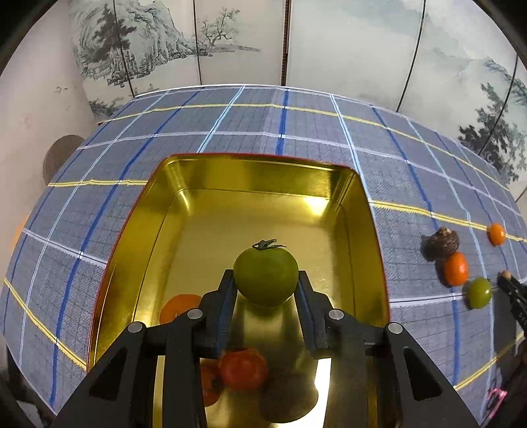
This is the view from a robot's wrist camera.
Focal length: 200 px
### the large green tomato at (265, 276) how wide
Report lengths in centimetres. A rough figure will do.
about 4 centimetres

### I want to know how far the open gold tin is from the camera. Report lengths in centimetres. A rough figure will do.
about 13 centimetres

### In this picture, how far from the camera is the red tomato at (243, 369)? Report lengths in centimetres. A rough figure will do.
about 9 centimetres

